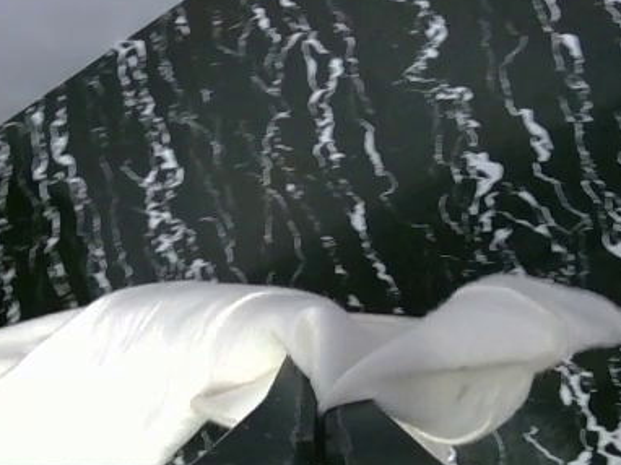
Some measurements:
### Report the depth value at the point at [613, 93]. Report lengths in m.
It's roughly 0.534m from the lens.

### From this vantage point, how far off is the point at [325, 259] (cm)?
Its depth is about 62.2cm.

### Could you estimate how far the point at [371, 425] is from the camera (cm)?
The point at [371, 425] sits about 9.6cm away.

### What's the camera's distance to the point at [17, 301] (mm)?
The camera is 802mm from the point at [17, 301].

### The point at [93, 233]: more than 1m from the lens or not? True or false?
false

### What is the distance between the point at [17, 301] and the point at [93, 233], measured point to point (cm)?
Looks like 14.5cm.

